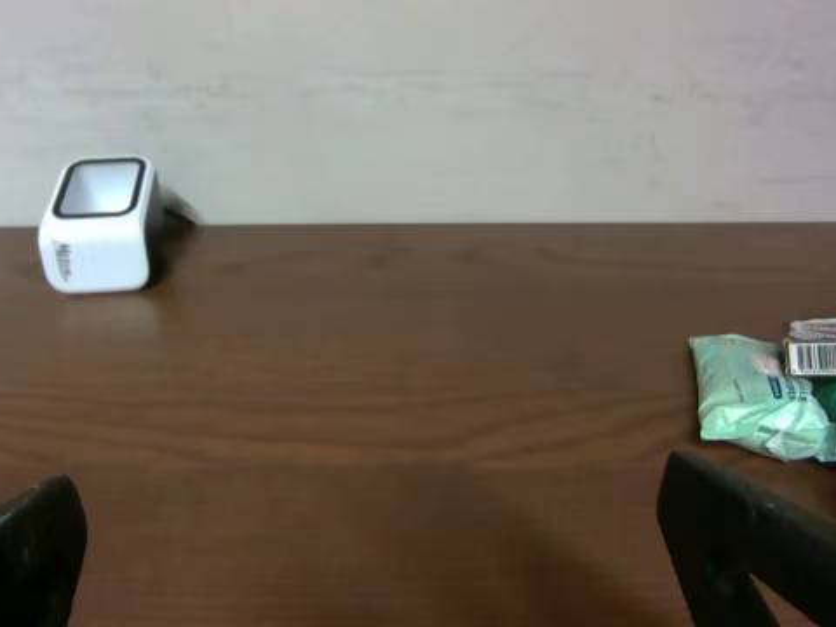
Query: how far do the fingers have to go forward to get to the pale green packet at pixel (763, 415)
Measure in m. No need to be exact.
Result: 0.19 meters.
Query: how far do the fingers have to go forward to get to the white barcode label
Measure in m. No need to be exact.
Result: 0.22 meters.
Query: Tell me the sideways offset of the pale green packet at pixel (763, 415) relative to the end effector. Measure in m. No need to be exact.
Result: 0.23 meters to the right.
Query: How far must I translate sideways so my jaws align with the white barcode label? Measure in m. No need to be exact.
Result: 0.27 meters to the right.
